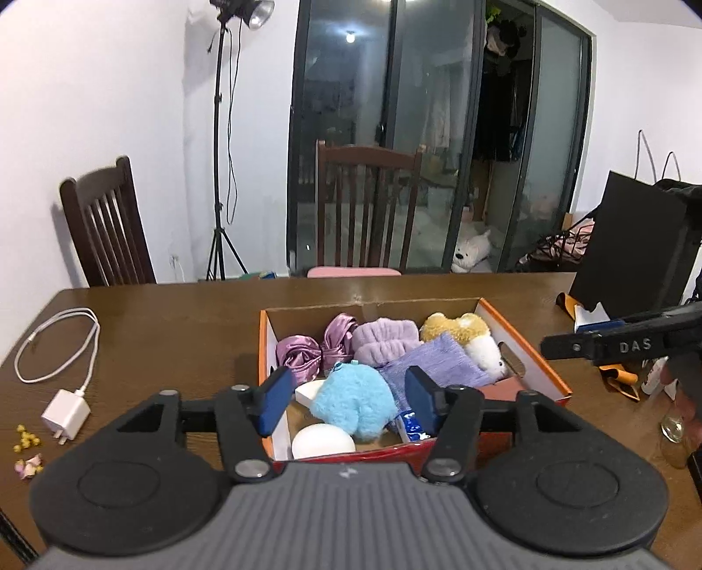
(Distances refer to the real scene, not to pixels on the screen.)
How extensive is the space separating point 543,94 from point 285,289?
8.086 feet

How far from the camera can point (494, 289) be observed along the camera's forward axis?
0.664 m

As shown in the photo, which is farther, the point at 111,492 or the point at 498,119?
the point at 498,119

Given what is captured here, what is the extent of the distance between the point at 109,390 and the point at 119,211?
27.03 inches

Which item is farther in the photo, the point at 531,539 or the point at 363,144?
the point at 363,144

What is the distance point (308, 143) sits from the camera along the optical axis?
179.9 centimetres

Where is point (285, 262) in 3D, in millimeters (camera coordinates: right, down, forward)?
(-398, -190, 2000)

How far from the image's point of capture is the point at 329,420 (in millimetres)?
314

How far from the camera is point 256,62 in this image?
4.496 feet

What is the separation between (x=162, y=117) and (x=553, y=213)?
9.291 ft

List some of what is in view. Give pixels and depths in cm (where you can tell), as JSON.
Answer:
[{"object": "glass", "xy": [674, 428]}, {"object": "blue packet", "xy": [413, 423]}, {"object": "purple satin scrunchie", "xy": [316, 351], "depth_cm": 40.1}, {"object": "yellow-and-white plush dog", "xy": [470, 340], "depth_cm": 42.2}, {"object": "orange-rimmed cardboard box", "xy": [522, 347], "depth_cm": 38.3}, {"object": "folded lavender cloth", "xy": [435, 366]}]

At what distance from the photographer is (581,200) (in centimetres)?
216.5

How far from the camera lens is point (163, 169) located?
123.8 centimetres

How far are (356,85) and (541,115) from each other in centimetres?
141.4

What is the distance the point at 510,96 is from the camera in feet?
7.763

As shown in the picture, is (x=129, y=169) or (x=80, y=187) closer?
(x=80, y=187)

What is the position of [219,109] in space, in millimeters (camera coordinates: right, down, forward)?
(-670, -943, 1396)

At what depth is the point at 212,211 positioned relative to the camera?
1719 mm
